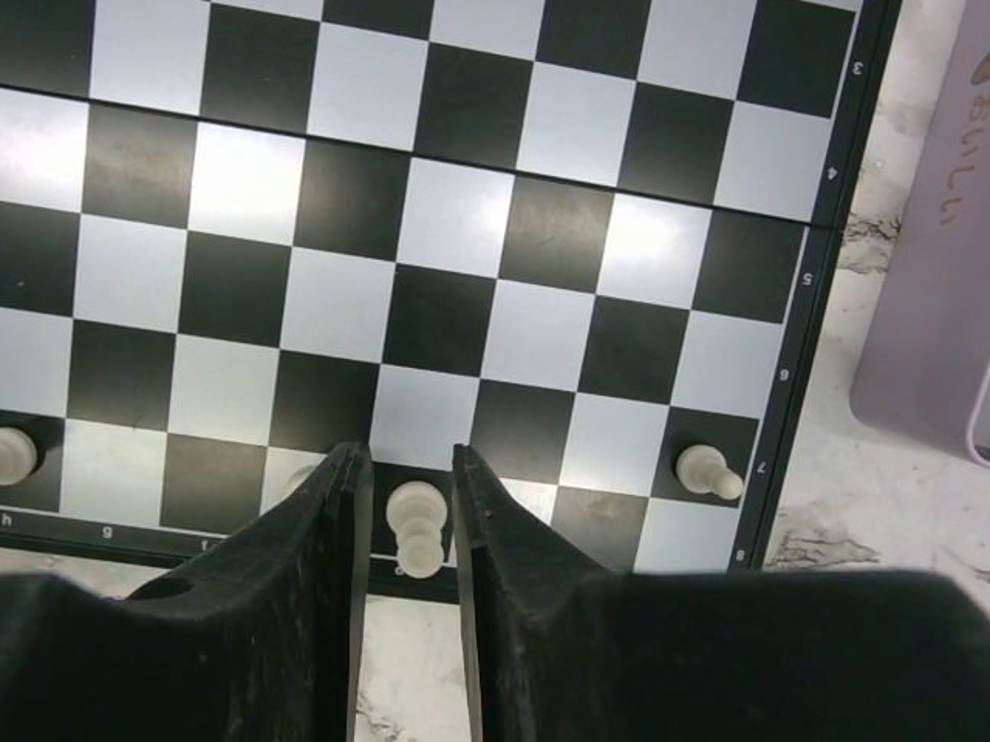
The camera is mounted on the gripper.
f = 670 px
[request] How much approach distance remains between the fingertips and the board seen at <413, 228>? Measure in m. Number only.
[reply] 0.084
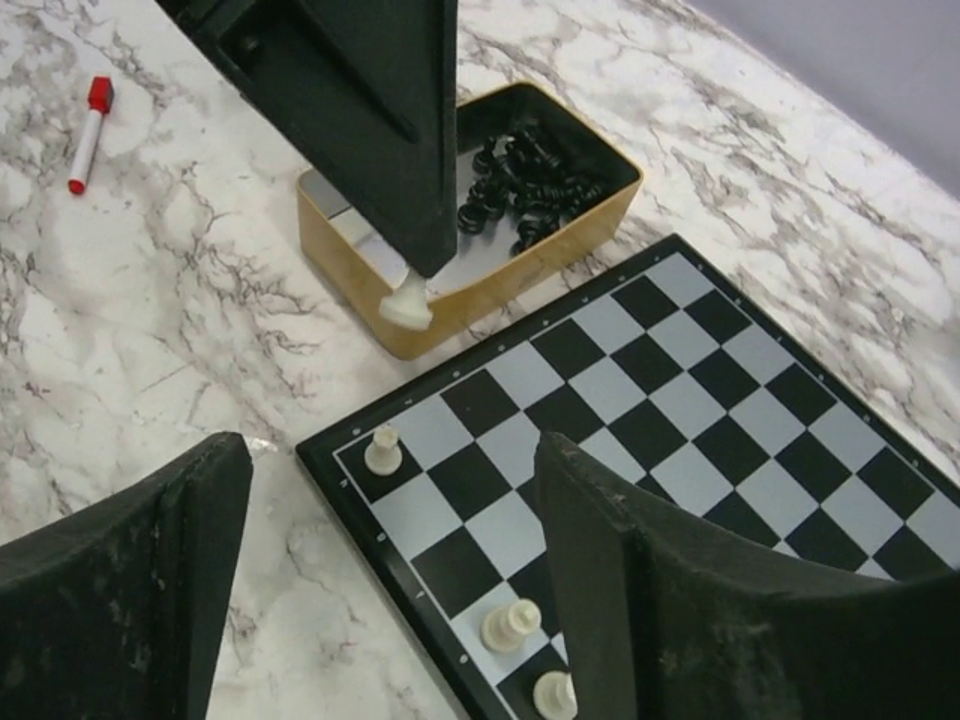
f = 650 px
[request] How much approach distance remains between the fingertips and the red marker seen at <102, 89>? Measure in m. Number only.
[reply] 0.356
